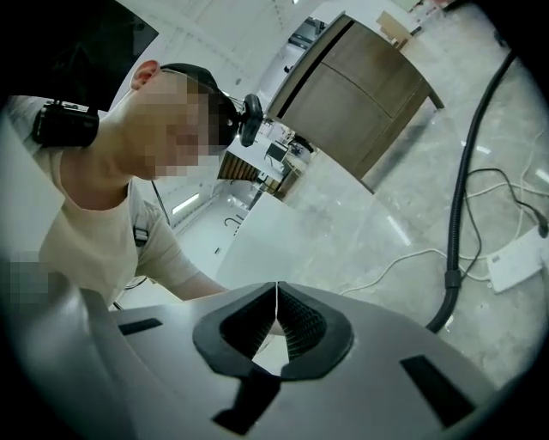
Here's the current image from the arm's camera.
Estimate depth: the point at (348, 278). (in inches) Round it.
21in.

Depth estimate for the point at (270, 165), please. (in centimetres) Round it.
454cm.

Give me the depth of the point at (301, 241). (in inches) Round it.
49in.

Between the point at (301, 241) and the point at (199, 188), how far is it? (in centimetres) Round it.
431cm.

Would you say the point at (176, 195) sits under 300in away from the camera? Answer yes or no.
Yes.

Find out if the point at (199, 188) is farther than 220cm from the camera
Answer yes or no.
Yes.

